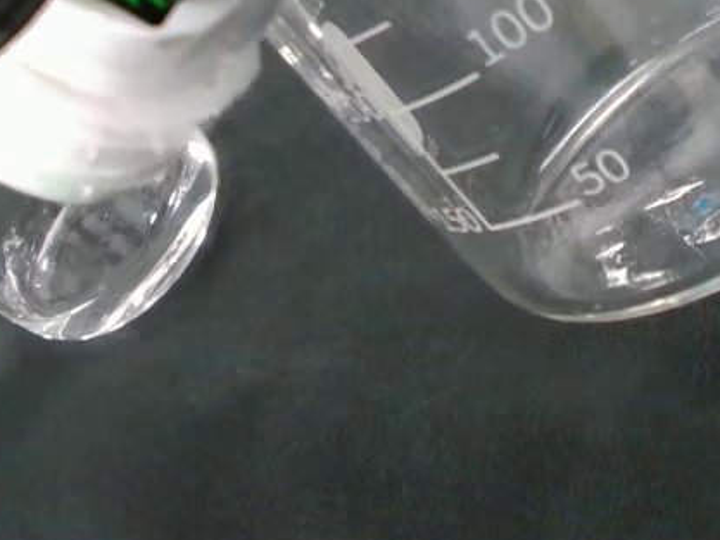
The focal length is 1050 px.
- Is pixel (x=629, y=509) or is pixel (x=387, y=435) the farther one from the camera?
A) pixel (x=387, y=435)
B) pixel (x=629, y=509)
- A
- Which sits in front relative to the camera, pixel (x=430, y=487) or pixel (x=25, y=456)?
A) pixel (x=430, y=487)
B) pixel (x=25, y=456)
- A
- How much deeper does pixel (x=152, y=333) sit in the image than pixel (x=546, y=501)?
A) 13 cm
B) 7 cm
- B
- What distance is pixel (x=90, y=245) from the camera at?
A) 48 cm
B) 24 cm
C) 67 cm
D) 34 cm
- B
